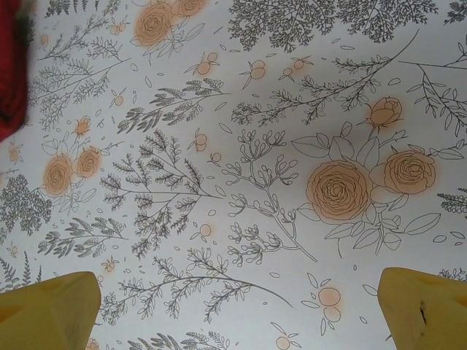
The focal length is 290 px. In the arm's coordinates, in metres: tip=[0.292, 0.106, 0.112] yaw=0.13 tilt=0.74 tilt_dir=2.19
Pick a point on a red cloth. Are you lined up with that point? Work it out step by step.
Red cloth: pixel (13, 68)
Going straight down, the gripper lands at: (297, 257)
Gap right in the image ≈ -0.296 m
Gap up in the image ≈ 0.196 m
Image right, in the arm's axes = (cos(yaw), sin(yaw)) = (cos(0.13), sin(0.13)) = (0.992, 0.130)
Image up, in the arm's axes = (-sin(yaw), cos(yaw)) = (-0.130, 0.992)
Move = gap right × image right + gap up × image up = -0.296 × (0.992, 0.130) + 0.196 × (-0.130, 0.992) = (-0.319, 0.156) m
New position = tip + move = (0.292, 0.106) + (-0.319, 0.156) = (-0.027, 0.262) m
Length of the move = √((-0.319)² + 0.156²) = 0.355 m
Lined up (within 0.02 m)? 0.355 ≥ 0.02, so no
